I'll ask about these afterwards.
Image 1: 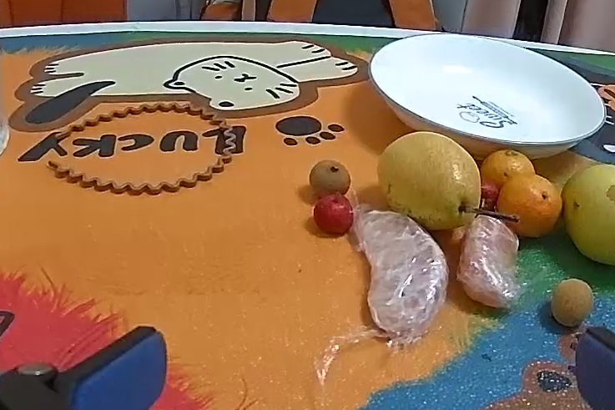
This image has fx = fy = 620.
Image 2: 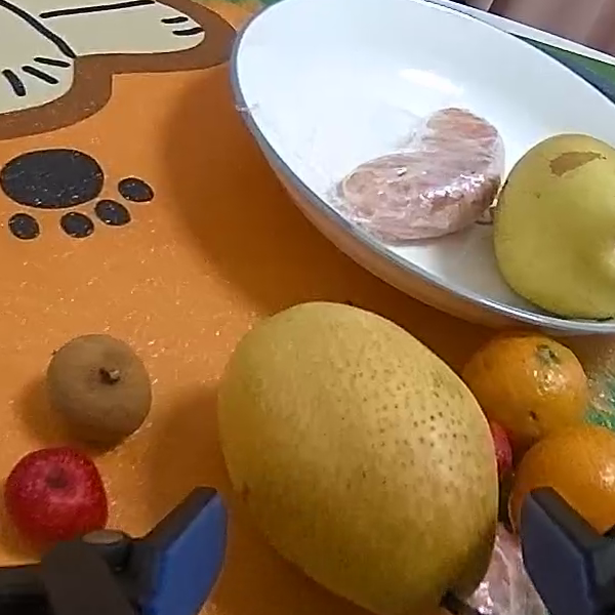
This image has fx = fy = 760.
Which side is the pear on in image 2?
right
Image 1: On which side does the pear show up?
right
